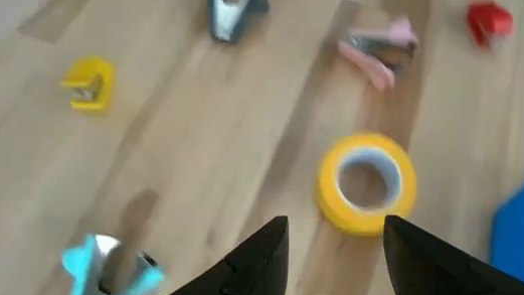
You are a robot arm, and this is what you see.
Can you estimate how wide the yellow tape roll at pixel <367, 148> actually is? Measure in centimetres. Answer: I'd estimate 6.1 cm.
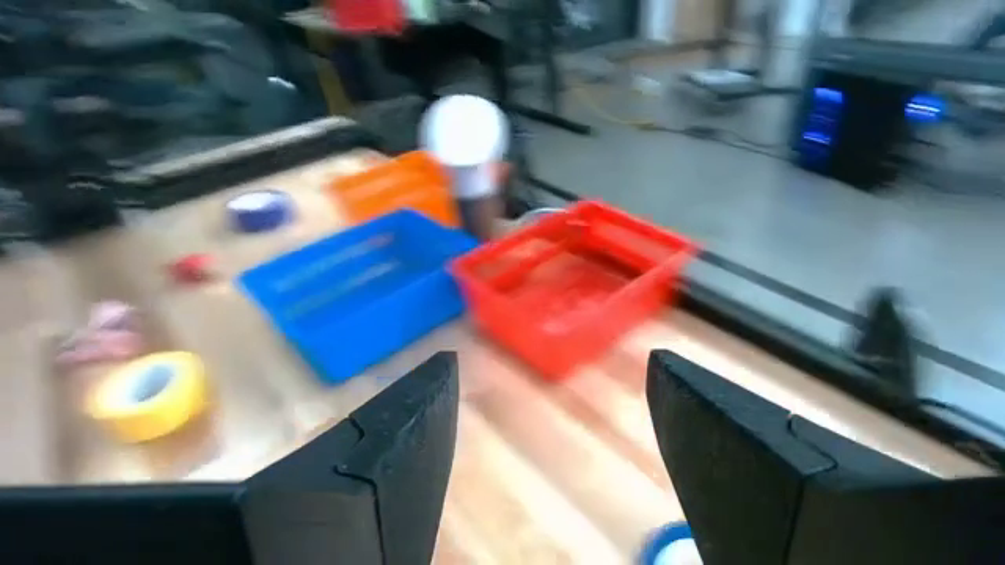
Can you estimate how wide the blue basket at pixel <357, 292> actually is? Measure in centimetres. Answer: I'd estimate 15.1 cm.
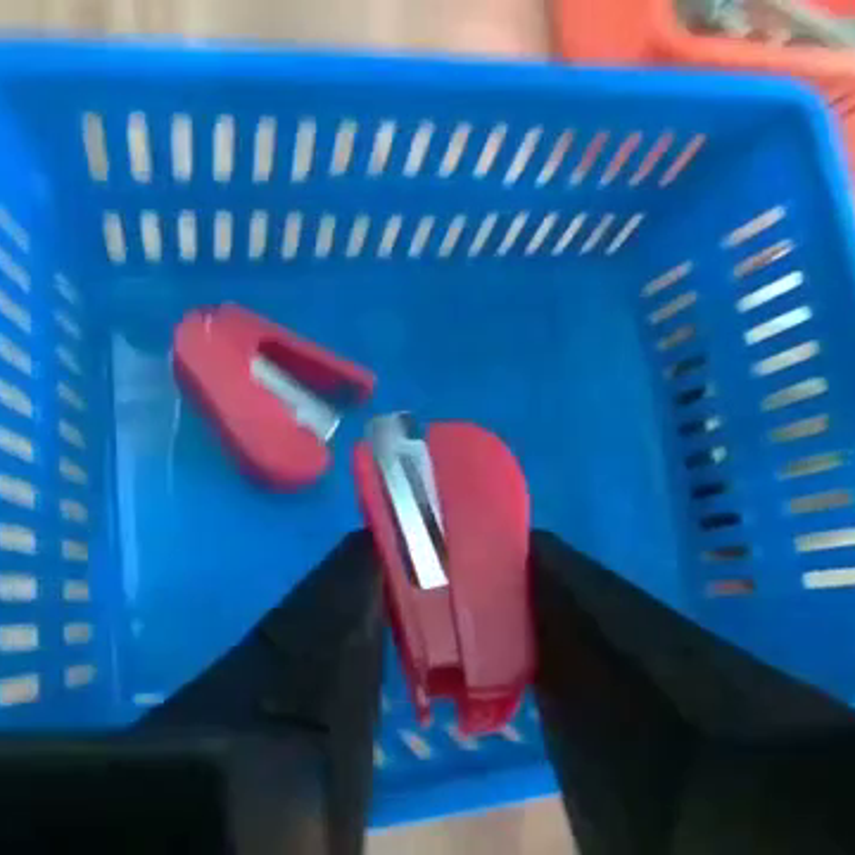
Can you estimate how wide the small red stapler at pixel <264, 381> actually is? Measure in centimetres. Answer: I'd estimate 3.3 cm.
